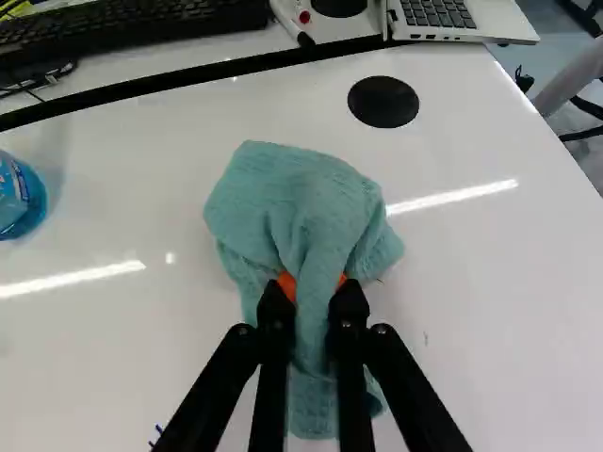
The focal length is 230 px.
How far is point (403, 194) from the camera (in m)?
0.243
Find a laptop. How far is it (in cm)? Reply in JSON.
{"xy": [469, 21], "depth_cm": 31.7}
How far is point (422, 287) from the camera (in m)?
0.209
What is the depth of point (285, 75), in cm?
30.7
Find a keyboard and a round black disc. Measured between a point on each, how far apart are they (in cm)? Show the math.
Keyboard: at (426, 13), depth ≈ 32.3 cm
Round black disc: at (382, 101), depth ≈ 28.6 cm
Gap in the image plane ≈ 17.5 cm
Depth gap = 32.3 − 28.6 = 3.7 cm
Total distance = √(gap in the image plane² + depth gap²) = √(17.5² + 3.7²) = 17.9 cm
